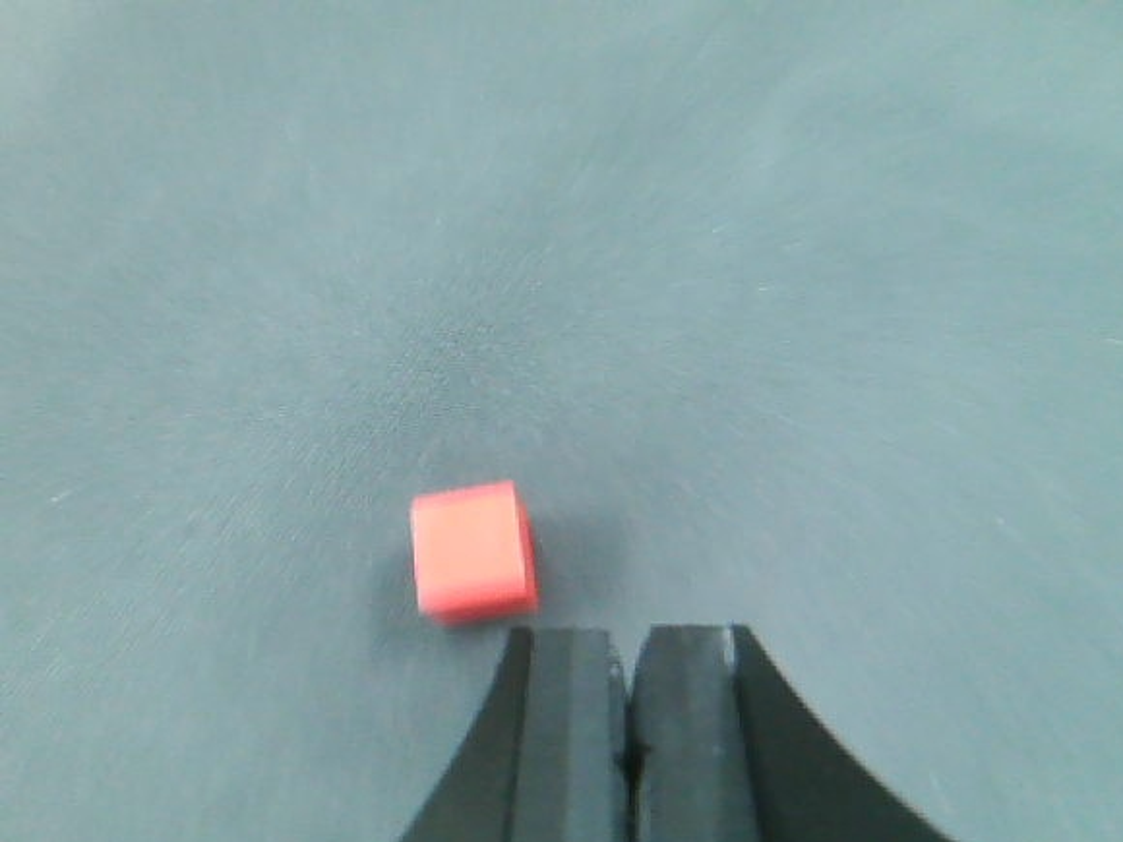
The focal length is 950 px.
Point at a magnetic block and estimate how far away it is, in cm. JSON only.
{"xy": [471, 533], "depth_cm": 32.1}
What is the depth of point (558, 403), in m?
0.38
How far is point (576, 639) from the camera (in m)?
0.11
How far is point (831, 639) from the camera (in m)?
0.34
